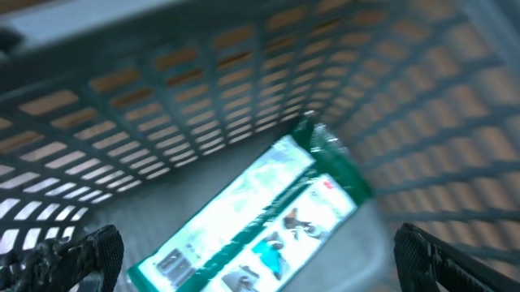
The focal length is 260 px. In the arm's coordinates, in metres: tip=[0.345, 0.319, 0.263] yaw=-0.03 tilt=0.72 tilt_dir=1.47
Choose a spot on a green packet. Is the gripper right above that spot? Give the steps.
Green packet: at (244, 244)
Where the gripper would land: (246, 224)
Offset right in the image: about -0.001 m
Offset up in the image: about -0.023 m
Image right, in the arm's axes = (cos(yaw), sin(yaw)) = (cos(-0.03), sin(-0.03)) = (1.000, -0.030)
Image up, in the arm's axes = (-sin(yaw), cos(yaw)) = (0.030, 1.000)
Move = offset right * image right + offset up * image up = -0.001 * (1.000, -0.030) + (-0.023) * (0.030, 1.000) = (-0.002, -0.023) m
Goal = tip + move = (0.345, 0.319) + (-0.002, -0.023) = (0.343, 0.296) m
Distance to move = sqrt((-0.002)^2 + (-0.023)^2) = 0.023 m
Lined up (within 0.02 m)? 0.023 >= 0.02, so no
